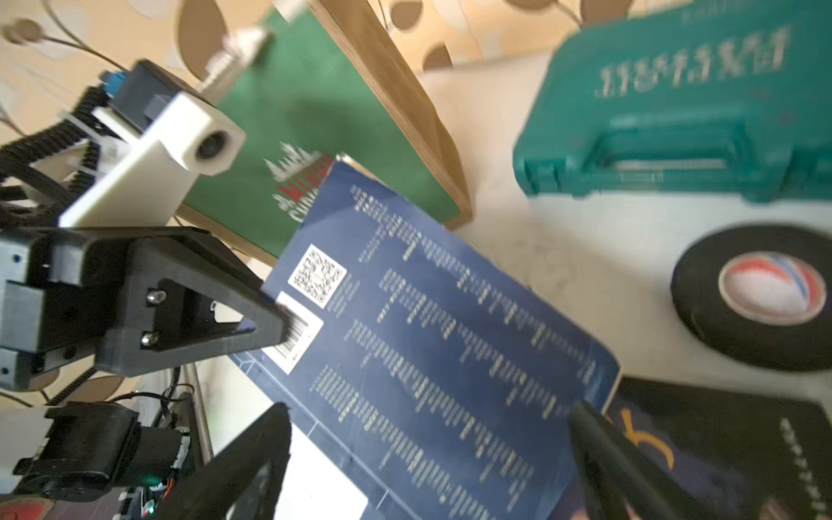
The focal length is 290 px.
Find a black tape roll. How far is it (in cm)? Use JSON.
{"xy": [723, 333], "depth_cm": 18.2}
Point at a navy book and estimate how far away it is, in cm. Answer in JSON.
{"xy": [429, 372], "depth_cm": 15.1}
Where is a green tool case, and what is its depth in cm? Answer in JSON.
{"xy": [686, 100], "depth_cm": 22.7}
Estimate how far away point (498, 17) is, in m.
0.463
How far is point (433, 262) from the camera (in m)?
0.164
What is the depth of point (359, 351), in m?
0.158
